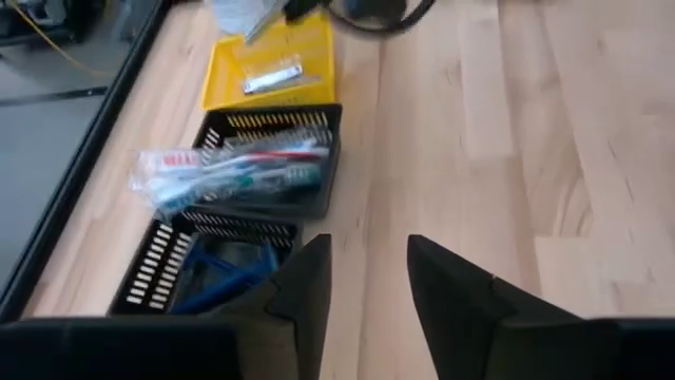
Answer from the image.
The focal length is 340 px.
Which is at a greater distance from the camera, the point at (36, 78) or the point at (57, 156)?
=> point at (36, 78)
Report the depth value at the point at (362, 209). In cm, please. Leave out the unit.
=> 33.0
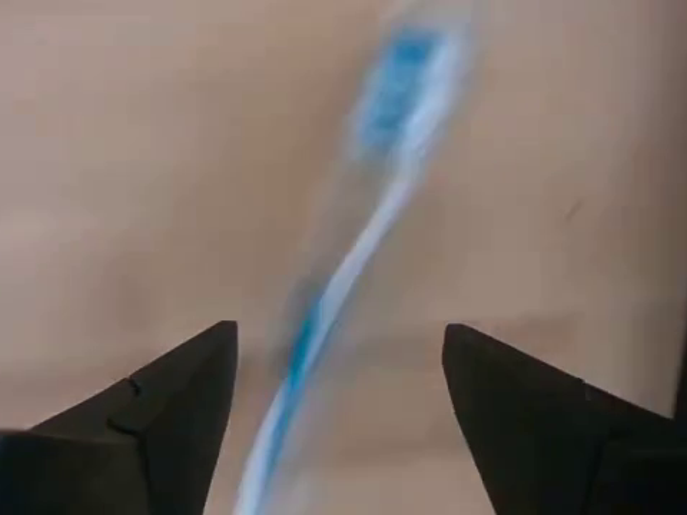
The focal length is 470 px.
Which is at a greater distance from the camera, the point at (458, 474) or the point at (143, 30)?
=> point at (458, 474)
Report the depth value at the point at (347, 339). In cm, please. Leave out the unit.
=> 13.9
